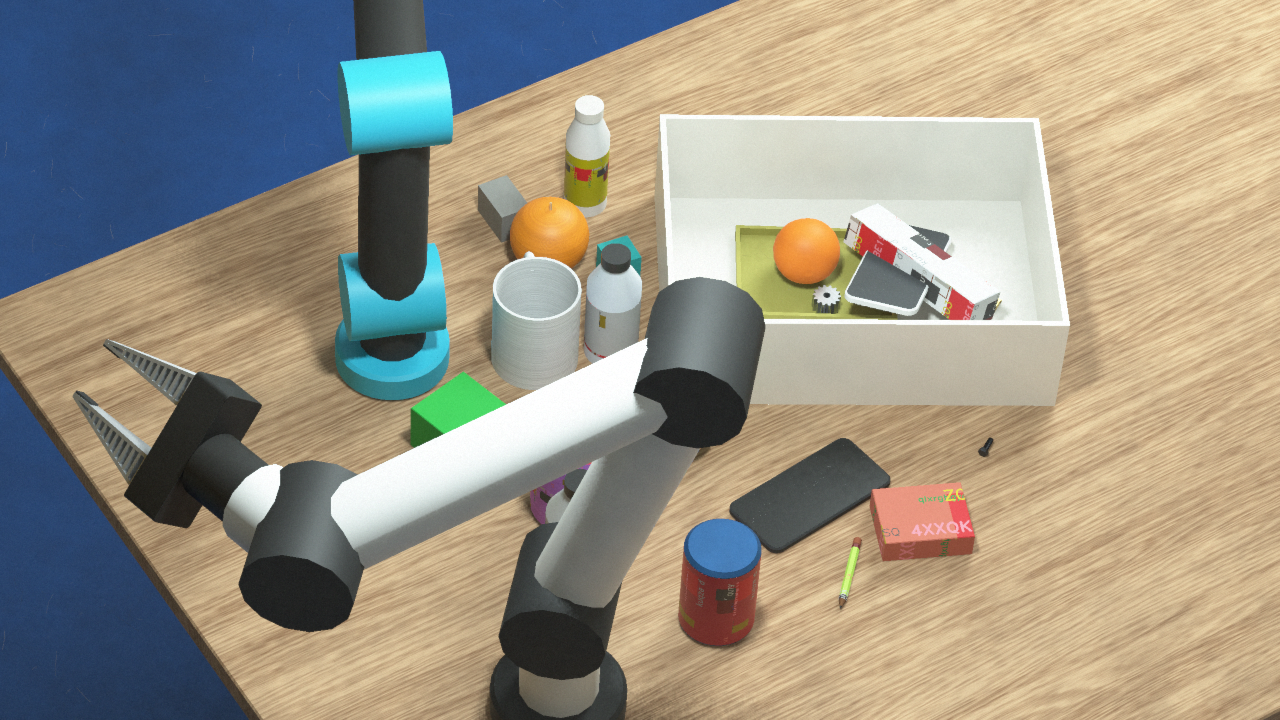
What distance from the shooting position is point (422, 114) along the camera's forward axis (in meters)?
3.542

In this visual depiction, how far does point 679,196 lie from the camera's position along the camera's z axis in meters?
4.049

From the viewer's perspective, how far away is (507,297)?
152.07 inches

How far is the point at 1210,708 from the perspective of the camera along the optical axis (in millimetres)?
3616

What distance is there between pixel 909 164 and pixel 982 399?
30.3cm

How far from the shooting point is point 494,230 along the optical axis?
13.135 ft

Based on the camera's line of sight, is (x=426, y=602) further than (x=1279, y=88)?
No

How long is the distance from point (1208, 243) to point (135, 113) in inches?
65.66

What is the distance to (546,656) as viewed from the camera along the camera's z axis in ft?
11.287

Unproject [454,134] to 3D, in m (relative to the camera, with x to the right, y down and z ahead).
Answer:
(-0.201, -0.245, 4.106)

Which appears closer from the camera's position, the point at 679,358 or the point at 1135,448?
the point at 679,358

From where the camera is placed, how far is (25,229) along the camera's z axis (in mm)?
4930

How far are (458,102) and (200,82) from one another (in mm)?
351

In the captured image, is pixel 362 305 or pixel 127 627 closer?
pixel 362 305

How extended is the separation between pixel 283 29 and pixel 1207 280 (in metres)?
1.669

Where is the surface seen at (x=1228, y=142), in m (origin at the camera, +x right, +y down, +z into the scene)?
(0.645, -0.239, 4.152)

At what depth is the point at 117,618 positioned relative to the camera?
4.498m
